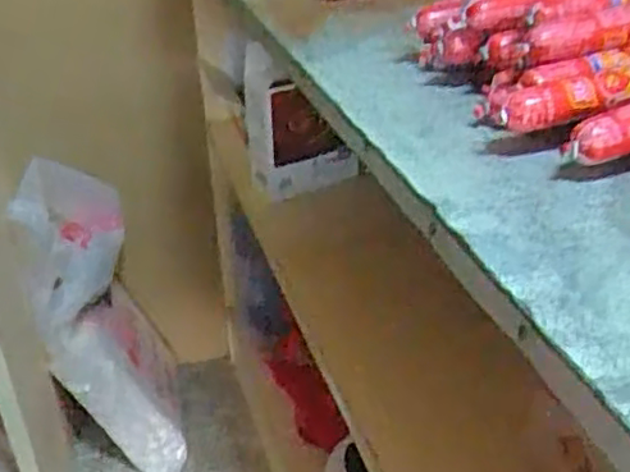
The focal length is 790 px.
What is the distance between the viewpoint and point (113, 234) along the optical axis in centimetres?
115.7

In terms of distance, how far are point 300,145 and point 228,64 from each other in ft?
0.469

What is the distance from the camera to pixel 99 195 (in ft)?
3.697

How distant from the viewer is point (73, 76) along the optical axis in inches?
50.16

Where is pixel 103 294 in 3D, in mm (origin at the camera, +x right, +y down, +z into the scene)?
(-317, 88, 1160)

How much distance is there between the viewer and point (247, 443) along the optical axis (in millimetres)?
1301

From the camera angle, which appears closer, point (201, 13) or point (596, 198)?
point (596, 198)

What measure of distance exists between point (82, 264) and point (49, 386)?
0.187 meters

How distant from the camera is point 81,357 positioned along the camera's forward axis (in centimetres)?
110.2

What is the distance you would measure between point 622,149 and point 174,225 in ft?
3.810

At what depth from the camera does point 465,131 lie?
1.341ft

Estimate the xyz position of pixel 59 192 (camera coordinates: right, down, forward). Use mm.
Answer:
(-353, -60, 1068)

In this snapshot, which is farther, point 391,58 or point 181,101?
point 181,101

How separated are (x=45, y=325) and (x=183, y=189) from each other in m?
0.401

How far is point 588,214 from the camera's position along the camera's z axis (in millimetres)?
336

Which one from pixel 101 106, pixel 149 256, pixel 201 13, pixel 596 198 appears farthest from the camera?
pixel 149 256

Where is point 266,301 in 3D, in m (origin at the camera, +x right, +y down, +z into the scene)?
(-0.077, 0.104, 1.250)

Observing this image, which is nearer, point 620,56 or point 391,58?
point 620,56

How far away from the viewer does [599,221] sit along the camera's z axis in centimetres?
32.9

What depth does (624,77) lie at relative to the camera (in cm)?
37.8

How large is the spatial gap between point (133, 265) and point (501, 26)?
4.038 feet

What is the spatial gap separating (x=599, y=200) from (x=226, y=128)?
884mm

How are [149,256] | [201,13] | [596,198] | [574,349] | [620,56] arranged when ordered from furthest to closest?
[149,256], [201,13], [620,56], [596,198], [574,349]
